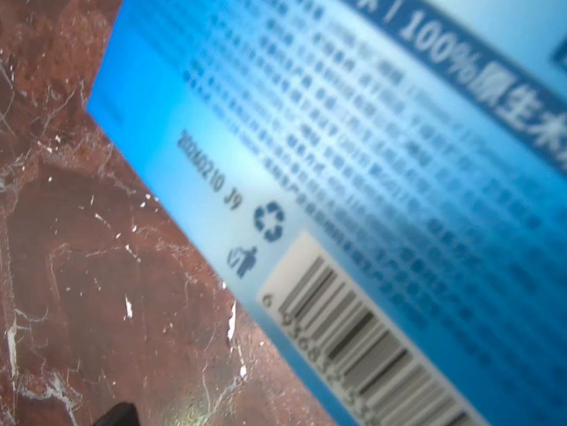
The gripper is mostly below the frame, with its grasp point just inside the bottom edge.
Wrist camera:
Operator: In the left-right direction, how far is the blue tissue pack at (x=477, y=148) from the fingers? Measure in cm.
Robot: right by 2.5
